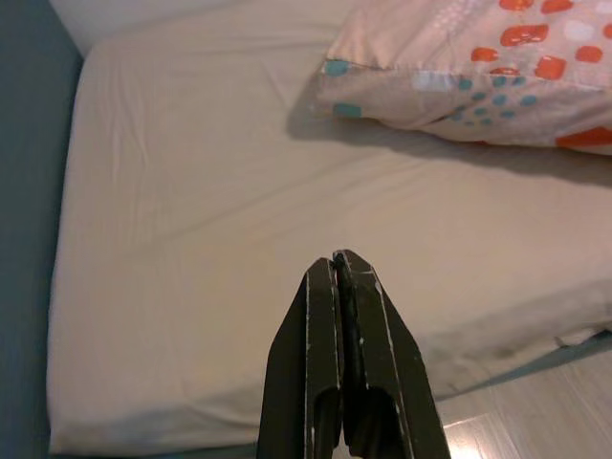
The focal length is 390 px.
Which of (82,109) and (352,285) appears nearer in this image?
(352,285)

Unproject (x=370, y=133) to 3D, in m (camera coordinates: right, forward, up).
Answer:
(0.089, 0.562, 0.140)

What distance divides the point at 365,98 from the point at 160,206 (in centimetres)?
31.2

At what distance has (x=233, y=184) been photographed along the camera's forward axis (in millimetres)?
550

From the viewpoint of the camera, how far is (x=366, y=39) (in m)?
0.49

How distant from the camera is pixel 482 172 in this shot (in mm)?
494

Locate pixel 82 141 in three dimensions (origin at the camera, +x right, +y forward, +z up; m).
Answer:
(-0.372, 0.644, 0.149)

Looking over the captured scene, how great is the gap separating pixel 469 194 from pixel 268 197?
256 mm

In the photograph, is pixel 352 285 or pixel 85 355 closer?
pixel 352 285

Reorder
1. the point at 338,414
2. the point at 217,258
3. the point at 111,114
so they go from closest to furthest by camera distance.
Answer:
1. the point at 338,414
2. the point at 217,258
3. the point at 111,114

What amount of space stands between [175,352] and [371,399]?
1.314 feet

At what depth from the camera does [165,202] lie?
0.55m

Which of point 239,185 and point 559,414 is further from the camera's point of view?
point 559,414

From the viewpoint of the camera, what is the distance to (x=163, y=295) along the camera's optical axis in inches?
18.16

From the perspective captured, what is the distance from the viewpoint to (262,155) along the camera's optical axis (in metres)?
0.57

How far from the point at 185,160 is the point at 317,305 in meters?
0.56

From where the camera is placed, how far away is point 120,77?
2.498 feet

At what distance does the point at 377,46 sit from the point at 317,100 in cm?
9.8

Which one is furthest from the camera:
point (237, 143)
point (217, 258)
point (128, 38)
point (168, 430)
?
point (128, 38)

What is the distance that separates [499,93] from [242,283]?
0.36 m

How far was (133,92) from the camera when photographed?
2.396ft

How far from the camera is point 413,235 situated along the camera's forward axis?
467 mm

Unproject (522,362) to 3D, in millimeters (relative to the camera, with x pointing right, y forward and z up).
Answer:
(299, 544, -184)
